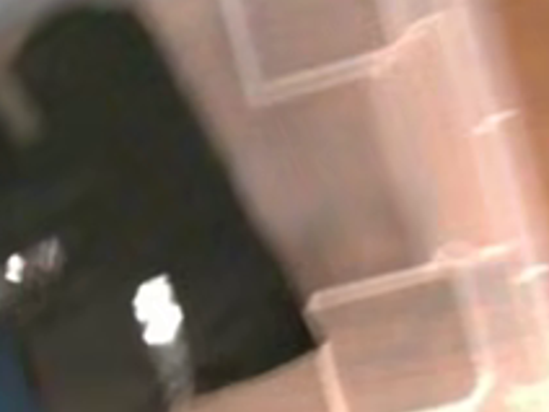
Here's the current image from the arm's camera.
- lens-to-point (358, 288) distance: 41.5 cm
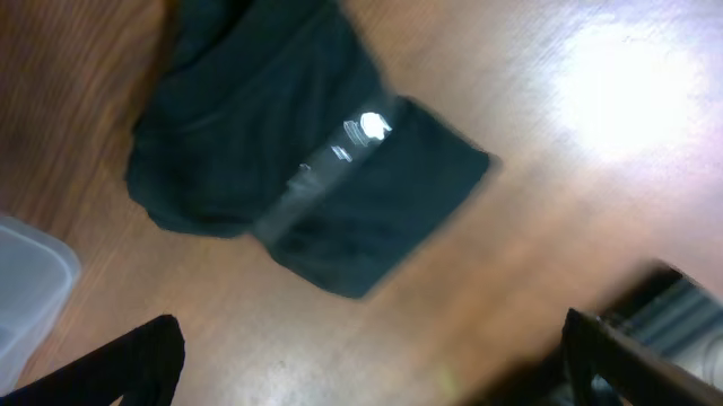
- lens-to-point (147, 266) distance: 23.1 cm
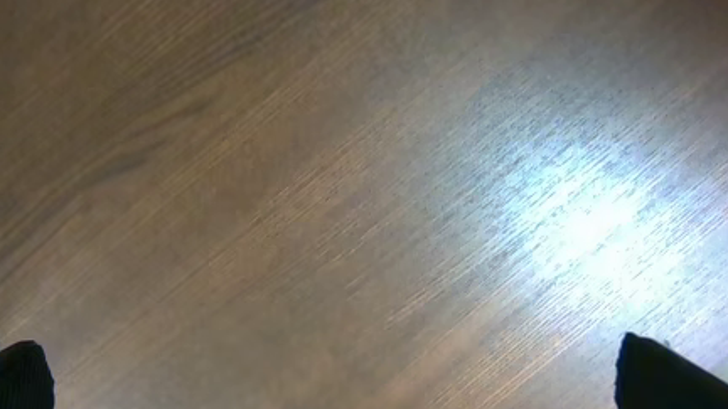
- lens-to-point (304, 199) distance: 34.2 cm
